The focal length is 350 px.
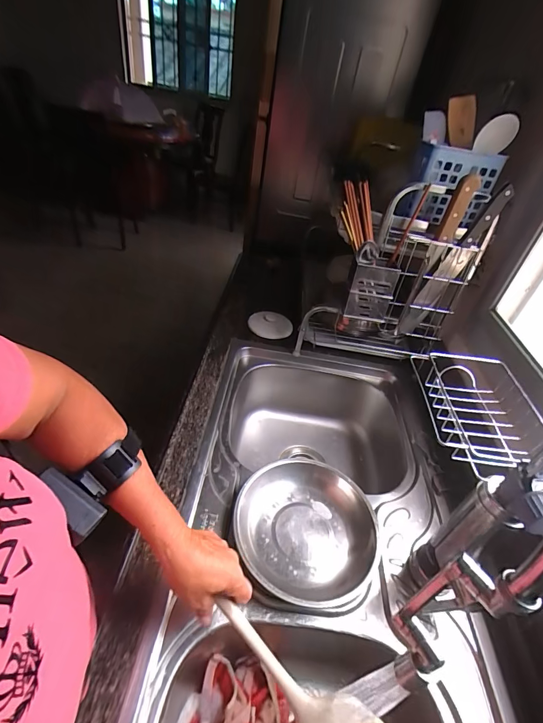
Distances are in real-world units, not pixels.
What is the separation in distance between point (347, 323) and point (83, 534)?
0.685m

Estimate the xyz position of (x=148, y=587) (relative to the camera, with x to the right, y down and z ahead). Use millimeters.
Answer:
(-152, 279, 437)

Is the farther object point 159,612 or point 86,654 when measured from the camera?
point 159,612

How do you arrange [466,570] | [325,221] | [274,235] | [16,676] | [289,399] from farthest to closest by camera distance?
1. [274,235]
2. [325,221]
3. [289,399]
4. [466,570]
5. [16,676]

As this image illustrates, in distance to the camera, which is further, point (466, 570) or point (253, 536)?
point (253, 536)

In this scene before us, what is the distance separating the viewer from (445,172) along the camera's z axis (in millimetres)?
595

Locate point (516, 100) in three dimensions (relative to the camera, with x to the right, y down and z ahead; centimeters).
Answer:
(41.2, -44.0, 59.7)

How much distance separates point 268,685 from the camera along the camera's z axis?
491 mm

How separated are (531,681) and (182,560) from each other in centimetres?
41.3

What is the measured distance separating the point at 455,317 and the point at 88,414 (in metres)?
0.731

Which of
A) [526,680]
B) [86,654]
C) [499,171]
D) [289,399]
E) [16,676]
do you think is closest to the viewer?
[16,676]

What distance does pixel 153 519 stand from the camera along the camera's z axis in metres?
0.349

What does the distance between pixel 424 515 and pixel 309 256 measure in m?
0.969

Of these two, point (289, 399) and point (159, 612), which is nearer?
point (159, 612)

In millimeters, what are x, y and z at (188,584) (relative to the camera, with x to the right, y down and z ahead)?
(-80, 217, 343)

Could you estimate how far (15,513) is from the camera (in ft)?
0.757

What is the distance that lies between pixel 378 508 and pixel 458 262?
1.469 feet

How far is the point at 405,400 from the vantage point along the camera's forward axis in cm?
82.1

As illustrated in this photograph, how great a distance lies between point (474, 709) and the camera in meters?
0.403

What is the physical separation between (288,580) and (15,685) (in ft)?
1.113

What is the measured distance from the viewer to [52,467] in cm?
33.1

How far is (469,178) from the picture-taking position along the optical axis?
54.5 cm

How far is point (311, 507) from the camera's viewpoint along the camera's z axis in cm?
56.5
